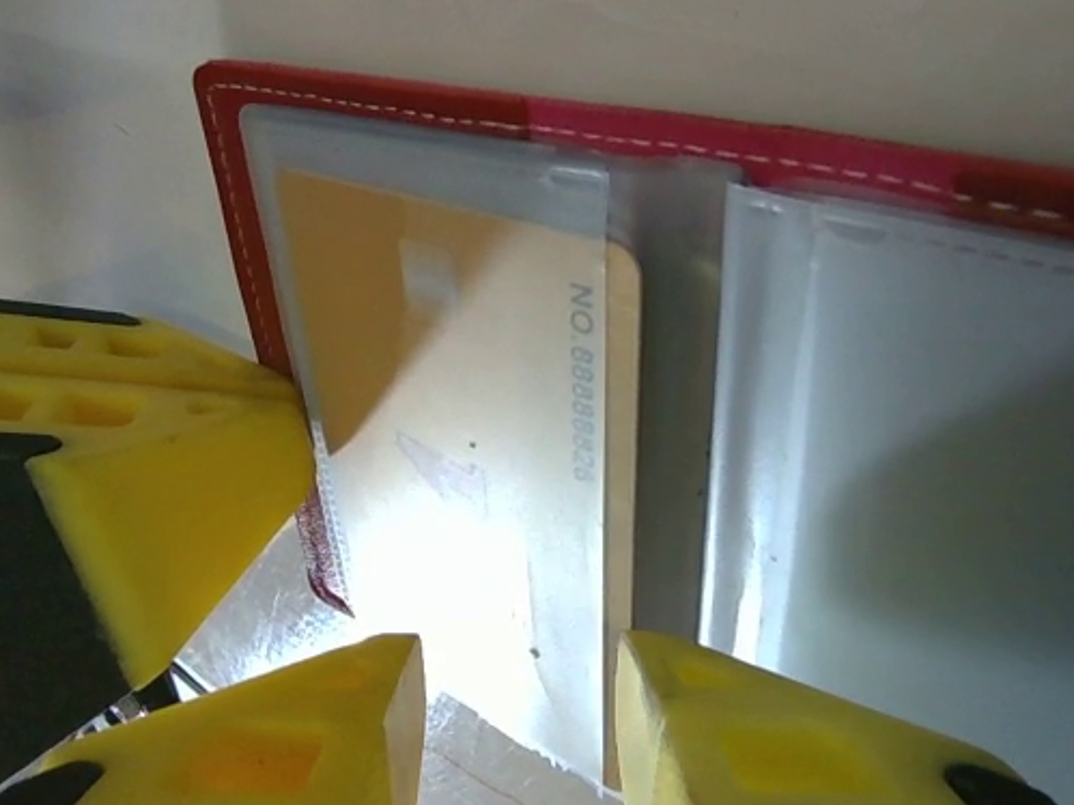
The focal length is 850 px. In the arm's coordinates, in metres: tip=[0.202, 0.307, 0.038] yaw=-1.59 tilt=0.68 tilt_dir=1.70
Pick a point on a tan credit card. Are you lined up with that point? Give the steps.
Tan credit card: pixel (491, 521)
Where the gripper would land, going straight down: (598, 597)
Error right in the picture ≈ -0.017 m
Error up in the picture ≈ 0.003 m
Picture right, in the arm's axes = (cos(yaw), sin(yaw)) = (cos(-1.59), sin(-1.59)) = (-0.019, -1.000)
Picture up, in the arm's axes = (-sin(yaw), cos(yaw)) = (1.000, -0.019)
Move = error right · picture right + error up · picture up = -0.017 · (-0.019, -1.000) + 0.003 · (1.000, -0.019) = (0.003, 0.017) m
New position = tip + move = (0.202, 0.307) + (0.003, 0.017) = (0.205, 0.324) m
Distance to move = √(0.003² + 0.017²) = 0.017 m
Lined up (within 0.02 m)? 0.017 < 0.02, so yes
